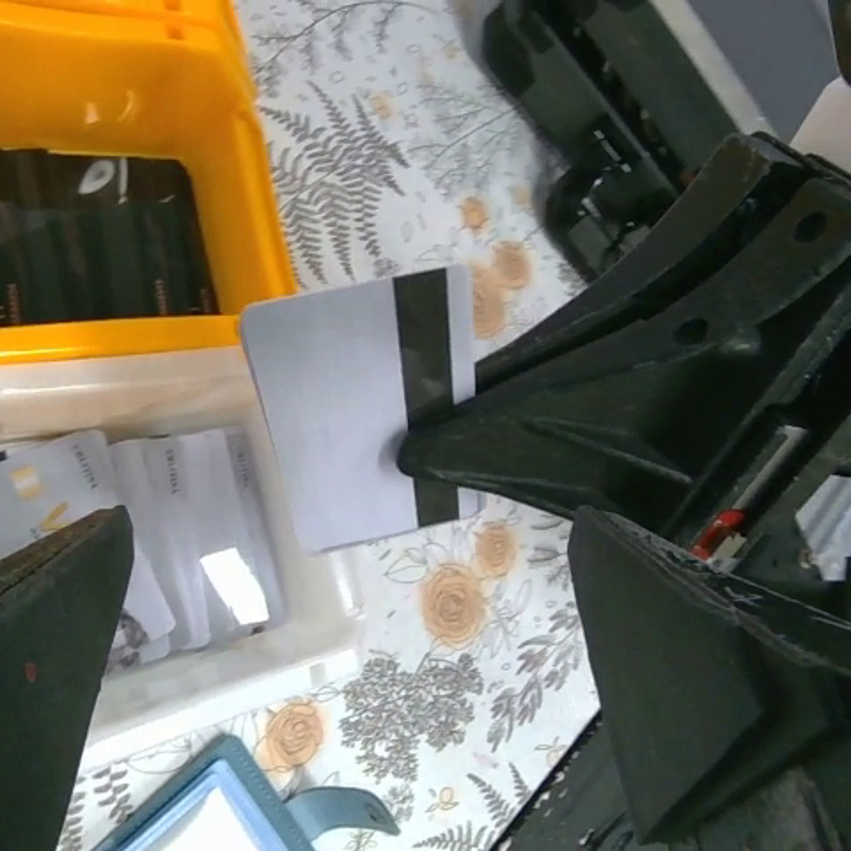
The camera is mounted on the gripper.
1. With sorted(objs, key=lambda o: -o.x), would the orange bin near (98, 78) appear before or after a detection at the image's centre column?
after
2. Would a gripper entering from the right border of the photo reach the orange bin near (98, 78) sooner than one entering from the left border?
no
